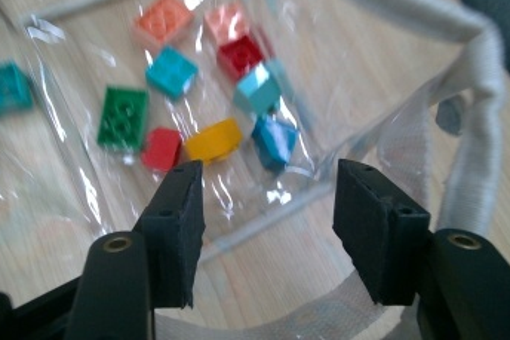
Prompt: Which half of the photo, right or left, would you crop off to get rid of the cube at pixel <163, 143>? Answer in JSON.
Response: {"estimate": "left"}

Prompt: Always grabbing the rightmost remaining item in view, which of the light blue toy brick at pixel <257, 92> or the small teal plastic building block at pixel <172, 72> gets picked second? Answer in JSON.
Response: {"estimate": "the small teal plastic building block"}

